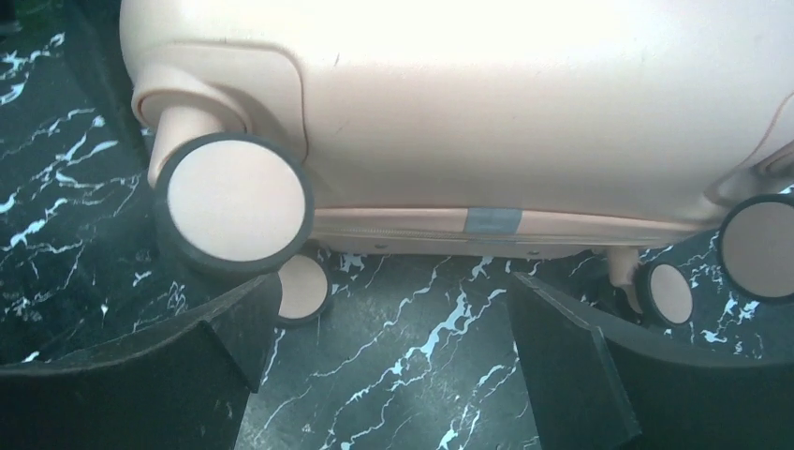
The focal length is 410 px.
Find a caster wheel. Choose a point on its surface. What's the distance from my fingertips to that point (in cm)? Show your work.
Where the fingertips would meet: pixel (392, 281), depth ≈ 14.9 cm
Caster wheel: pixel (757, 236), depth ≈ 20.3 cm
Forward = object depth − fingertip depth = 20.3 − 14.9 = 5.4 cm
Right of the fingertips ≈ 18.4 cm
Down from the fingertips ≈ -1.5 cm
Total distance = √(forward² + right² + down²) = √(5.4² + 18.4² + (-1.5)²) = 19.2 cm
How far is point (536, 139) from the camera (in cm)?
17.7
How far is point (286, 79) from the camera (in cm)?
15.4
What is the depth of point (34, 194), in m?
0.346
